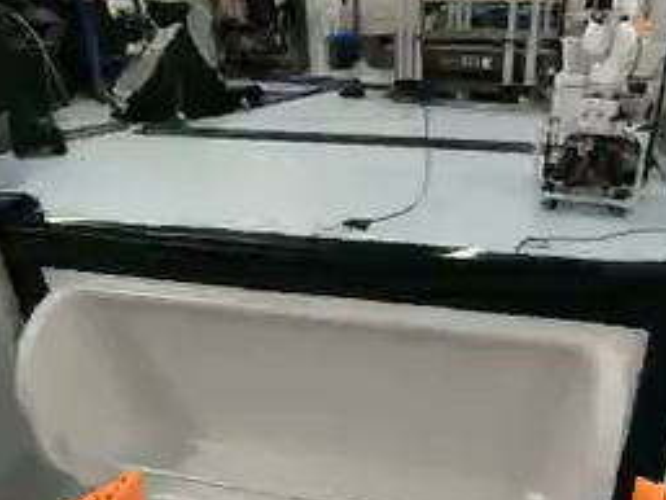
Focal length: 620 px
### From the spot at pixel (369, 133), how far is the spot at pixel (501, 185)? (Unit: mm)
1565 mm.

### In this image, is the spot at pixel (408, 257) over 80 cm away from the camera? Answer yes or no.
No.

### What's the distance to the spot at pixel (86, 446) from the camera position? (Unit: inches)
17.0 in.

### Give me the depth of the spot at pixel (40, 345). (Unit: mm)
419 mm.

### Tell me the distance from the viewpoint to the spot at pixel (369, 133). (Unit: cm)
487.2 cm.

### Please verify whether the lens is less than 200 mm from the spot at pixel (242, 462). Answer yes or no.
No.

